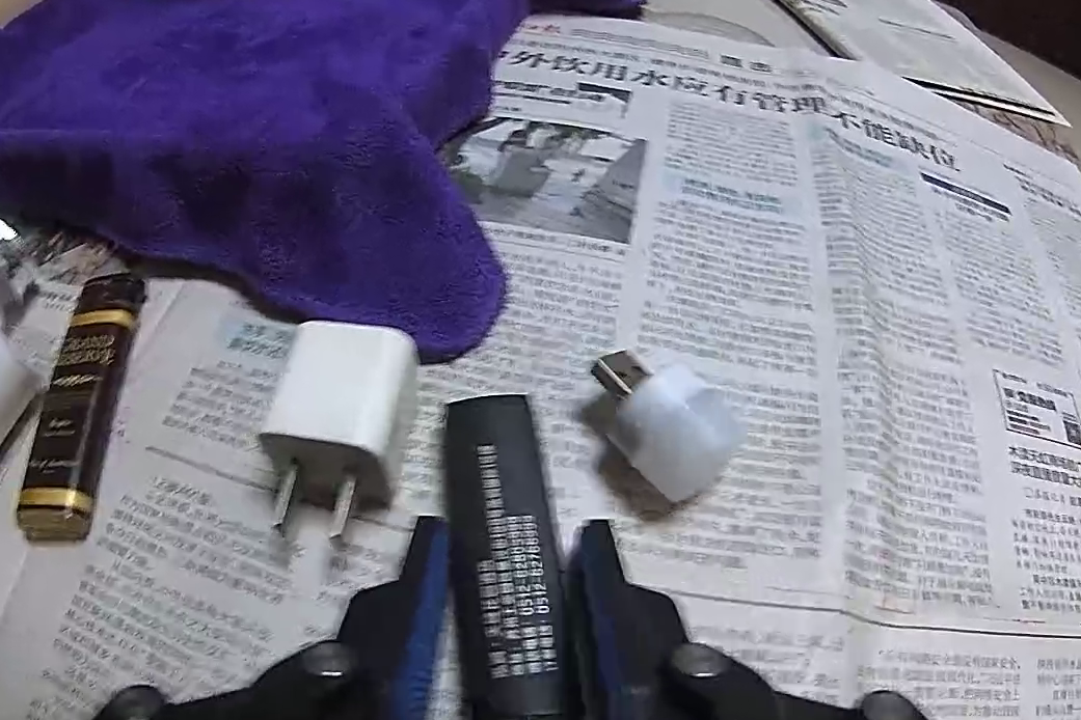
From the camera, which is not to the right of the other, the white USB light at 671,434 or the white charger plug at 339,408?
The white charger plug

Of the two ends of the x-interval covering the brown lighter at 79,397 and the white charger plug at 339,408, which, right or left, is set by the white charger plug at 339,408?
Right

If a tape measure were stretched from the brown lighter at 79,397 to the white USB light at 671,434, which way would it unroll in the image, left or right?
Right

